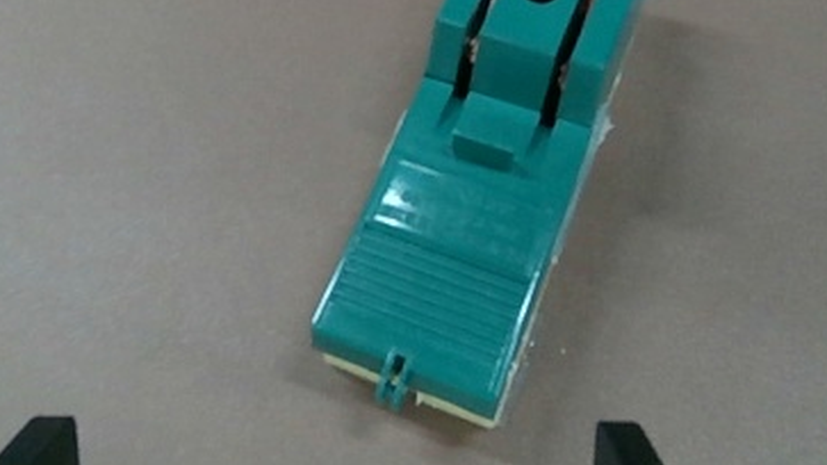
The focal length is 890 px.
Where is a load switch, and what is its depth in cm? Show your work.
Pixel: (488, 183)
Edge pixels: (416, 96), (591, 161)
Size in pixels = sqrt((591 - 416)^2 + (161 - 96)^2) = 187 px
Actual size: about 4.4 cm
Depth = focal length * actual size / size in pixels = 890 * 4.4 / 187 = 20.9 cm
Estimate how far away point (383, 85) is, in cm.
25.5
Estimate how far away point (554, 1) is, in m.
0.204
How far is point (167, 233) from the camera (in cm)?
23.6
